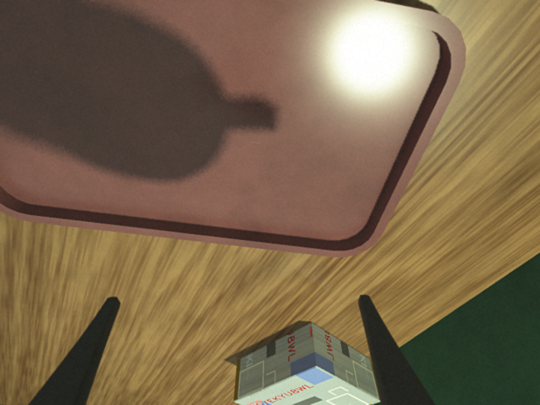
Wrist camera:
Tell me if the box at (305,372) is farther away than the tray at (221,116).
yes
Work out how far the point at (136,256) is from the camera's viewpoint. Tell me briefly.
It's roughly 0.258 m from the lens.
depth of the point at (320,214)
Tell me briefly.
I'd say 0.226 m.
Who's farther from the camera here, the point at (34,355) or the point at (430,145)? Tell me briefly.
Farther: the point at (34,355)
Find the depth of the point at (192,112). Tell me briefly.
Around 0.181 m.
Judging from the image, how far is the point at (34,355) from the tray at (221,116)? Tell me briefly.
roughly 0.359 m
